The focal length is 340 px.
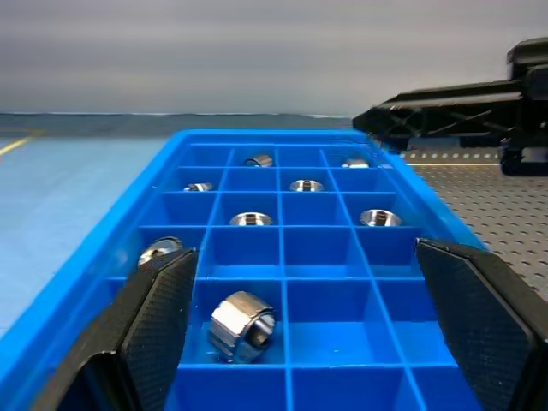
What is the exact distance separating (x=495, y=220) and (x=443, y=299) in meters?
0.312

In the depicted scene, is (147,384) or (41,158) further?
(41,158)

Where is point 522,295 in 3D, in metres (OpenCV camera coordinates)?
(0.050, 0.018, 0.066)

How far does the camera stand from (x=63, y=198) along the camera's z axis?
35.8 cm

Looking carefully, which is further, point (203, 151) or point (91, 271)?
point (203, 151)

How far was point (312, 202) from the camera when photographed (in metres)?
0.287

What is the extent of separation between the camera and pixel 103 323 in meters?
0.066

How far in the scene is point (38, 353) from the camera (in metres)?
0.135

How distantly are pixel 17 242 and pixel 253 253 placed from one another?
0.693ft

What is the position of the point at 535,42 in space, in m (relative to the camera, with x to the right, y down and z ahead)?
(0.114, -0.072, 0.144)

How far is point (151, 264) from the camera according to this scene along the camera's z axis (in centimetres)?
8.6

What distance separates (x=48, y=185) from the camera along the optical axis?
380mm

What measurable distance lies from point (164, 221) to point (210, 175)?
6.6 cm

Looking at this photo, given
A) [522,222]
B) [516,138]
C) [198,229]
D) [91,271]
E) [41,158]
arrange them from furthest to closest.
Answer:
[41,158]
[522,222]
[198,229]
[91,271]
[516,138]

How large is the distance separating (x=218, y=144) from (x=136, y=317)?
0.310 m

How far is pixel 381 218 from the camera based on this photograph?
0.883 ft

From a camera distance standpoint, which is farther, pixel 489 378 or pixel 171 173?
pixel 171 173

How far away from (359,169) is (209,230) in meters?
0.169

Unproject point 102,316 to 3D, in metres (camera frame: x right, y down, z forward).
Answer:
(-0.035, 0.022, 0.068)

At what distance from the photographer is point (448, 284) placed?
0.086m

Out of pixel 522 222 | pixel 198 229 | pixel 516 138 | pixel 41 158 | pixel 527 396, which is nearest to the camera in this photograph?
pixel 527 396

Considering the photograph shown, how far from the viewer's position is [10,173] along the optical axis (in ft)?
1.309

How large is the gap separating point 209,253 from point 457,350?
6.94 inches
